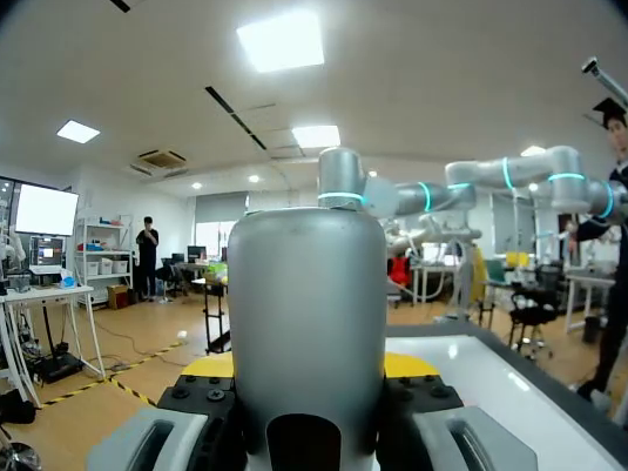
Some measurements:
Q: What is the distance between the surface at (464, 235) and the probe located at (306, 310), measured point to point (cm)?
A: 216 cm
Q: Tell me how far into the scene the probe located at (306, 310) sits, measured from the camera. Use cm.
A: 6 cm
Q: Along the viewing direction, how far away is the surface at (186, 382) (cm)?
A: 7 cm
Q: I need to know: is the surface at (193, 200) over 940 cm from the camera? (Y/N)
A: N
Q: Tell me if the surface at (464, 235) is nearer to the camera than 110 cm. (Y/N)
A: N
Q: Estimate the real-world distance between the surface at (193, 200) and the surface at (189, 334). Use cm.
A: 397 cm
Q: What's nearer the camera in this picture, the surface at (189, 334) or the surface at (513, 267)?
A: the surface at (189, 334)
